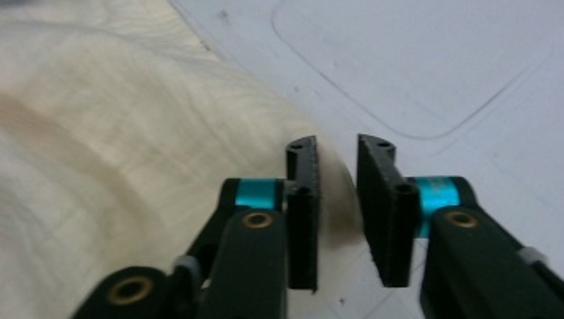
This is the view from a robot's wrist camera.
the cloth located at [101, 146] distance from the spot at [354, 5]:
176 millimeters.
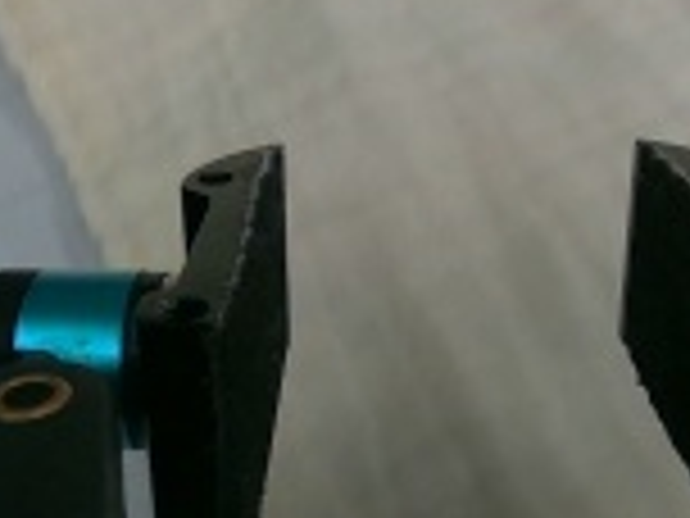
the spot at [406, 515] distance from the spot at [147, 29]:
89 millimeters.
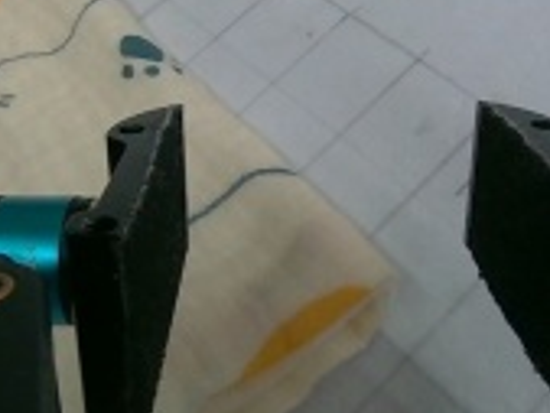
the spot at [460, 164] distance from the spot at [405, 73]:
24 millimeters.
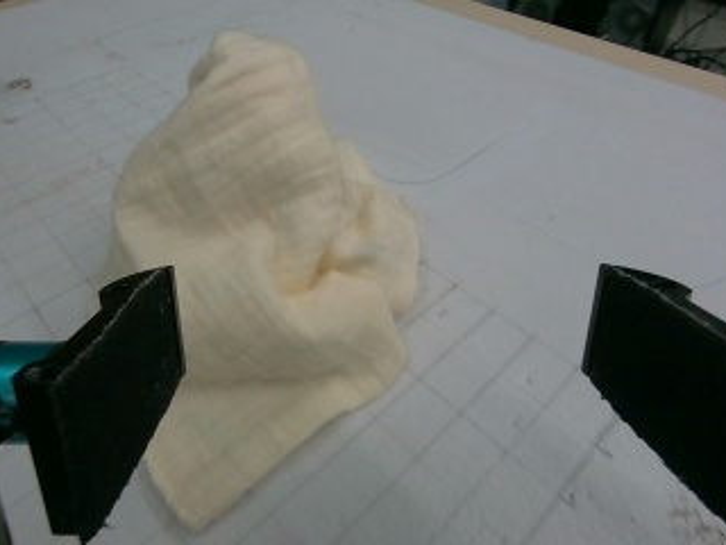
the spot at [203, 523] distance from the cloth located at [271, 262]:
86 millimeters.
